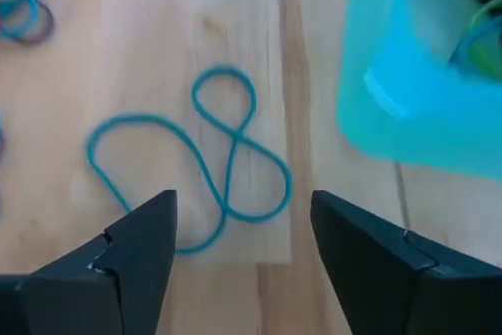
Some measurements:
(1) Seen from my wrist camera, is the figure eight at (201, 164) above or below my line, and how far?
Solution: up 0.5 cm
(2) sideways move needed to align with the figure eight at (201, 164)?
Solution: left 1.8 cm
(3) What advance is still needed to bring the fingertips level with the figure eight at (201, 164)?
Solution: 2.5 cm
